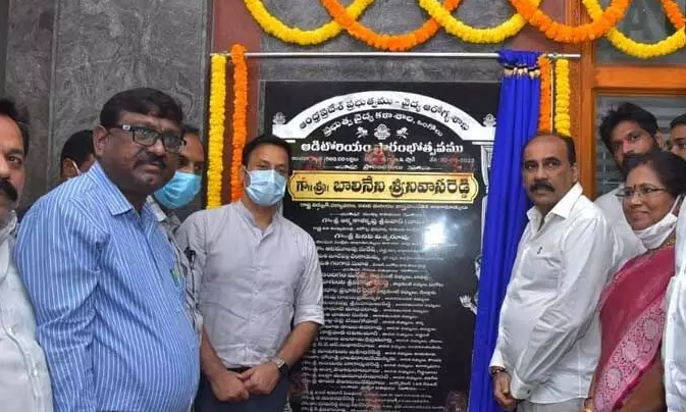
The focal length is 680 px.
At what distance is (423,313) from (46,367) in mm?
2064

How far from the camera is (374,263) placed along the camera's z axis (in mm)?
3475

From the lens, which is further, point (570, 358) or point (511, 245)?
point (511, 245)

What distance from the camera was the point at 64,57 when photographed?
376 centimetres

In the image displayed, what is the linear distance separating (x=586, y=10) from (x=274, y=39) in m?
1.68

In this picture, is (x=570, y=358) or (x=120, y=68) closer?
(x=570, y=358)

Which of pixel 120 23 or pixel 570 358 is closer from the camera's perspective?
pixel 570 358

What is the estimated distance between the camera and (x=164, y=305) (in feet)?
6.43

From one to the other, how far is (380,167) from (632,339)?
68.6 inches

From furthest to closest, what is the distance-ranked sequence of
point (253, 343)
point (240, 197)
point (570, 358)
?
point (240, 197) > point (253, 343) > point (570, 358)

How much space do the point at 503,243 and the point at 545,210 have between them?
0.46 metres

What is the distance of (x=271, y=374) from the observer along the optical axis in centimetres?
290

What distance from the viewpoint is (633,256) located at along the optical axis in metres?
2.65

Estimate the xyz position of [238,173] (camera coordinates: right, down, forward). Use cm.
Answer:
(-54, -16, 355)

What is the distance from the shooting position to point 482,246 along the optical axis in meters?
3.38

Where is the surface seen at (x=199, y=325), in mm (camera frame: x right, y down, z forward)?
(-540, 454, 2589)

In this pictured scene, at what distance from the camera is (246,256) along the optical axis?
119 inches

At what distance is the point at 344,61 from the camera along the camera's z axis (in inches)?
144

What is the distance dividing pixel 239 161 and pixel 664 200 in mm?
2101

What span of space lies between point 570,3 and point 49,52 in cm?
288

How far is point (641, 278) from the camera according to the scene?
223cm

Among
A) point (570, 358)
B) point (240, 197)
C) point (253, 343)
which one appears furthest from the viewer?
point (240, 197)

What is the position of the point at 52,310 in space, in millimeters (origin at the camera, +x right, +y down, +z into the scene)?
(-717, 260, 1728)
